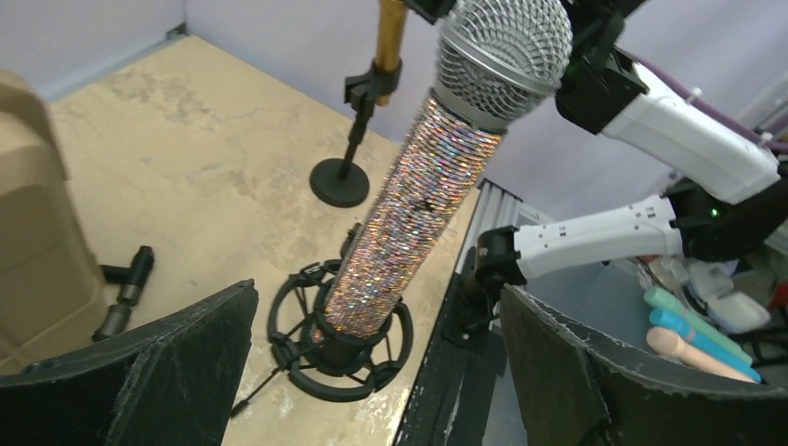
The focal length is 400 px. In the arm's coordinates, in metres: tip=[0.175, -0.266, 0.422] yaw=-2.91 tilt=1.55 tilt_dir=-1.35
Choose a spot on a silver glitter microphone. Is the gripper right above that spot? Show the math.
Silver glitter microphone: at (505, 50)
Going straight down, the gripper lands at: (329, 385)
Offset right in the image ≈ 0.024 m
Offset up in the image ≈ 0.060 m
Image right, in the arm's axes = (cos(yaw), sin(yaw)) = (cos(-2.91), sin(-2.91)) = (-0.973, -0.230)
Image up, in the arm's axes = (-sin(yaw), cos(yaw)) = (0.230, -0.973)
Move = offset right × image right + offset up × image up = 0.024 × (-0.973, -0.230) + 0.060 × (0.230, -0.973) = (-0.010, -0.064) m
Target = tip + move = (0.175, -0.266) + (-0.010, -0.064) = (0.165, -0.330) m
Length of the move = √((-0.010)² + (-0.064)²) = 0.065 m
Lined up (within 0.02 m)? 0.065 ≥ 0.02, so no
